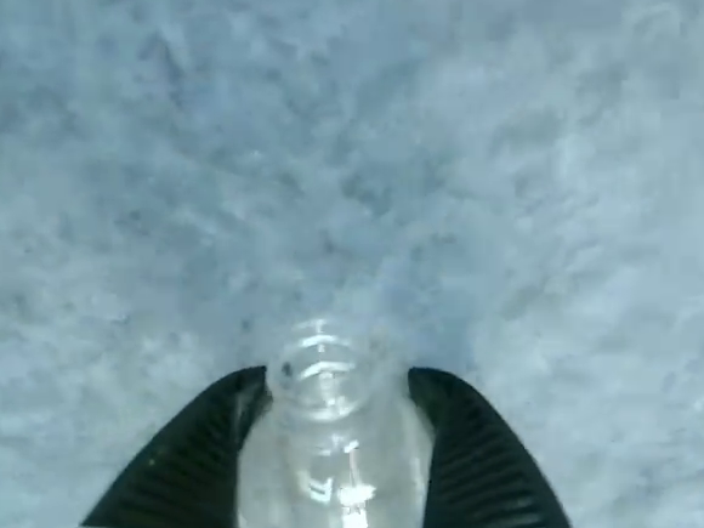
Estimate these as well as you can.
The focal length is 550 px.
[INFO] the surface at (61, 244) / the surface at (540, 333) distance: 0.100 metres
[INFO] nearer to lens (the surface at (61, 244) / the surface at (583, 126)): The surface at (583, 126)
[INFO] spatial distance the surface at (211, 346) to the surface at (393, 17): 0.078 metres
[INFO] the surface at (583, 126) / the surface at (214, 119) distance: 0.062 metres
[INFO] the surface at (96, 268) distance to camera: 0.117 metres
